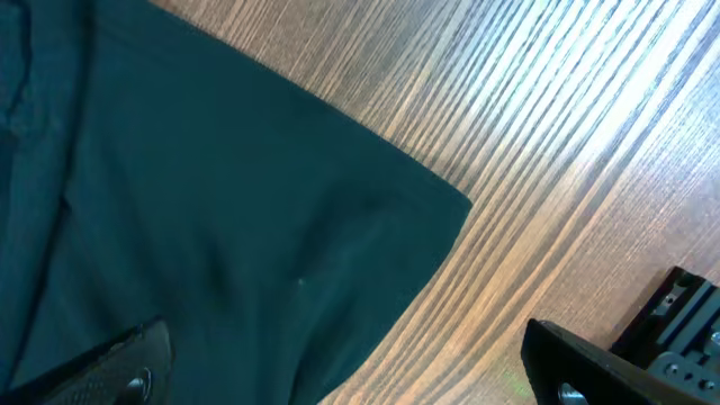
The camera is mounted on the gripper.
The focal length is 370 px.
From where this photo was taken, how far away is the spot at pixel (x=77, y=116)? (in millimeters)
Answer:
163
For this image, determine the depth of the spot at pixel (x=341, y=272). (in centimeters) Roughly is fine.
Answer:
21
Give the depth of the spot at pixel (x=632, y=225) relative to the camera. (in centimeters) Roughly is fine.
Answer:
23
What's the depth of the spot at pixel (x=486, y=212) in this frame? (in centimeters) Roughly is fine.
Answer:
21
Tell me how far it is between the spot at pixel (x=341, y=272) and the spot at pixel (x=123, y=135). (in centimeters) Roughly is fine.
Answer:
13
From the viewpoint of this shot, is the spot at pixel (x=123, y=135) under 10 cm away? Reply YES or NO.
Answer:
NO
